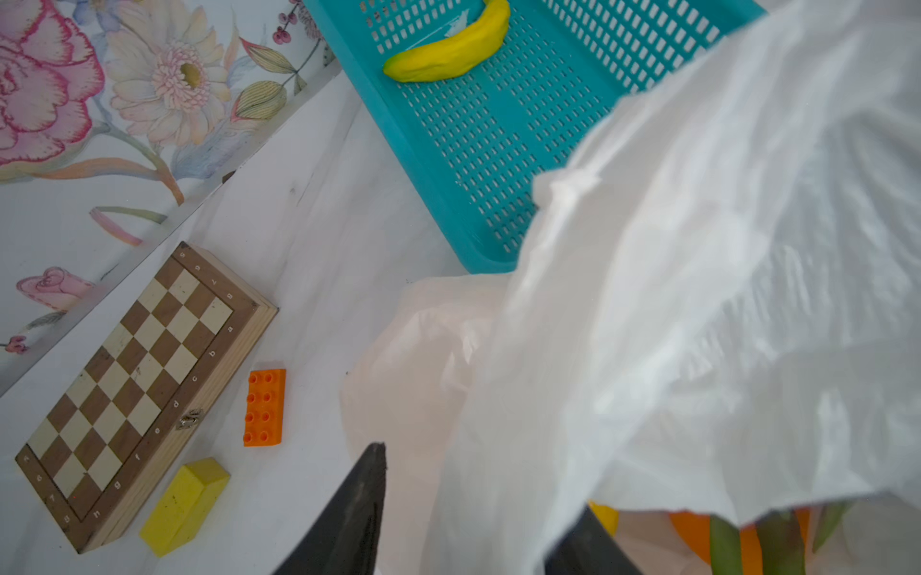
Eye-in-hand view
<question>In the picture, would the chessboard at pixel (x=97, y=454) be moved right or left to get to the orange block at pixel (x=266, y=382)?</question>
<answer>right</answer>
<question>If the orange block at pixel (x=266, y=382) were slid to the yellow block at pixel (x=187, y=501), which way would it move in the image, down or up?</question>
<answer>down</answer>
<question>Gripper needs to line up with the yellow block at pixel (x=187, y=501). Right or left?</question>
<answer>left</answer>
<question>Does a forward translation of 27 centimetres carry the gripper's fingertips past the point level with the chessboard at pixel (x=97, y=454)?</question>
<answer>yes</answer>
